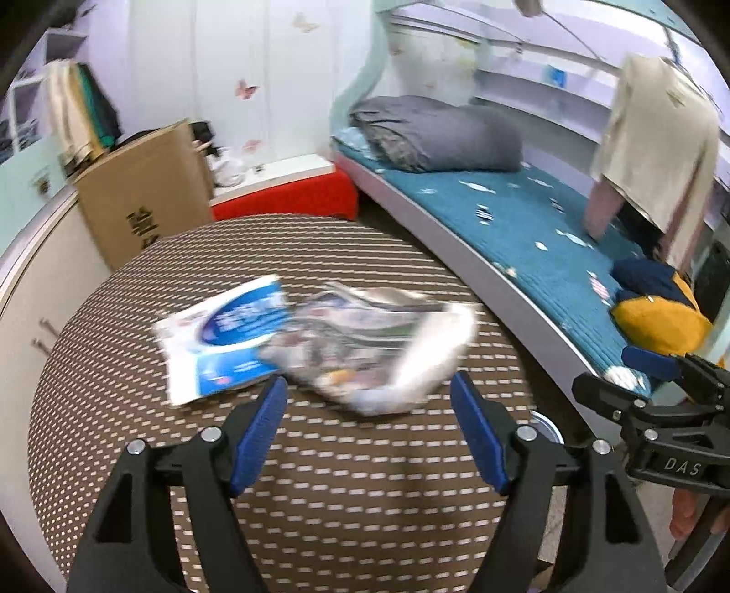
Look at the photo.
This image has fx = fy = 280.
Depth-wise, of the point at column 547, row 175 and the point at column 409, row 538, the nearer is the point at column 409, row 538.
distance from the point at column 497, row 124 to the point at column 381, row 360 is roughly 163 centimetres
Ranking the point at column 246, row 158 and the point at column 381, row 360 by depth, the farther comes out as the point at column 246, row 158.
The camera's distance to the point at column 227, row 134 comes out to 121 centimetres.
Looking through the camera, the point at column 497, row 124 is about 120 centimetres away.
